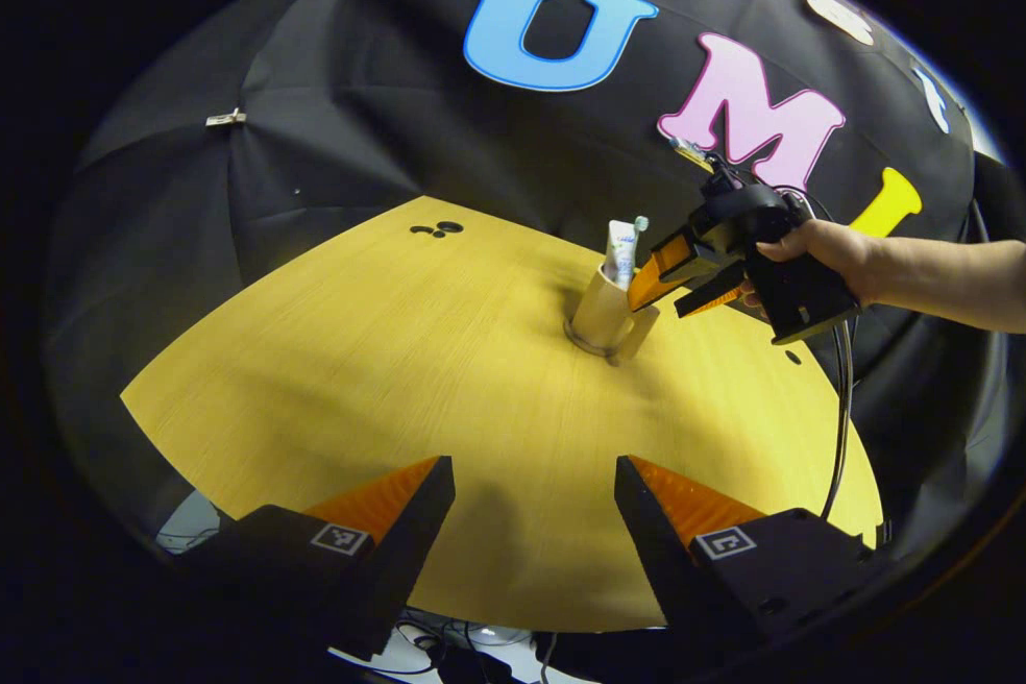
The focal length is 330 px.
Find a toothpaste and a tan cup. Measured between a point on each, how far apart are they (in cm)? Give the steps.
Toothpaste: pixel (620, 247), depth ≈ 39.9 cm
Tan cup: pixel (607, 331), depth ≈ 41.1 cm
Gap in the image plane ≈ 11.9 cm
Depth gap = 41.1 − 39.9 = 1.2 cm
Total distance = √(gap in the image plane² + depth gap²) = √(11.9² + 1.2²) = 12.0 cm
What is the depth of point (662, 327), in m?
0.539
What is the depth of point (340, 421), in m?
0.223
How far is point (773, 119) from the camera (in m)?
0.413
